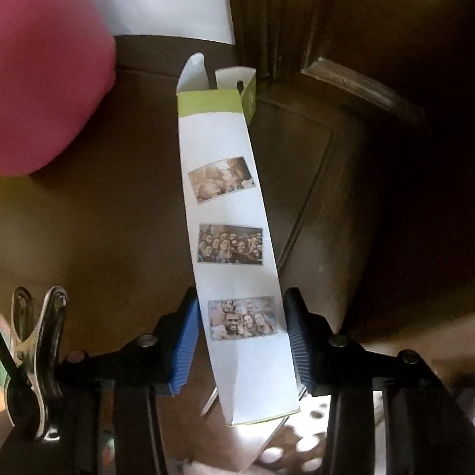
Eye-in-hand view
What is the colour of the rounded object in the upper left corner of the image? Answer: Pinkish red
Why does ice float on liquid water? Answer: Ice floats because it is less dense than liquid water.
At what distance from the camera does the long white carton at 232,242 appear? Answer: 4.7 inches.
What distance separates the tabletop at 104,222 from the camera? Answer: 7.0 inches.
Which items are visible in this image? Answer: Carton, gripper jaws, metal clip, rounded pink object, wooden surface
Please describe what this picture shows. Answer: A long, open white carton with a green band and three small printed photographs lies between the black jaws of a gripper, above a dark brown wooden surface.
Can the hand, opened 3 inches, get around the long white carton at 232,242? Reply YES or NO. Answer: YES.
